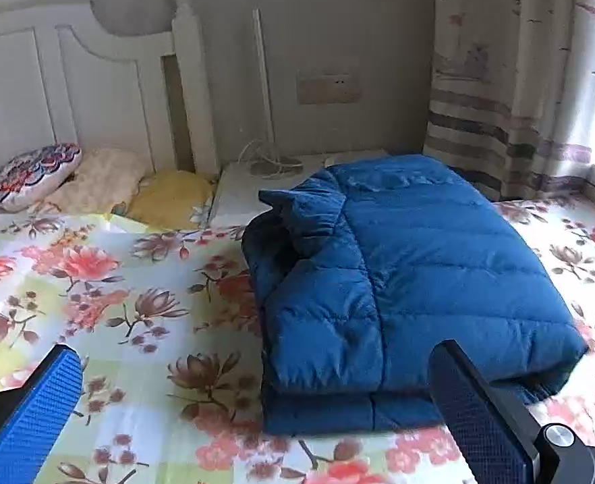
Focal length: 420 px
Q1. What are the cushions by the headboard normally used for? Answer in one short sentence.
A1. They are normally used for resting or supporting the head or back.

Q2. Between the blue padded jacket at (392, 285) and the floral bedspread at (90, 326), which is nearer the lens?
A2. blue padded jacket

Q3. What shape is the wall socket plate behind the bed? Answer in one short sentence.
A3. It is a rectangle that is wider than it is tall.

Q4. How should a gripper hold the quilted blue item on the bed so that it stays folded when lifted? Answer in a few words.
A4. Grip all the layers together.

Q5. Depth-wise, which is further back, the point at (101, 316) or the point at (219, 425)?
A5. point at (101, 316)

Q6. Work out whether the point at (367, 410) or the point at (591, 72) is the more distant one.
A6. point at (591, 72)

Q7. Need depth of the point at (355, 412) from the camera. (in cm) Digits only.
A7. 27.9

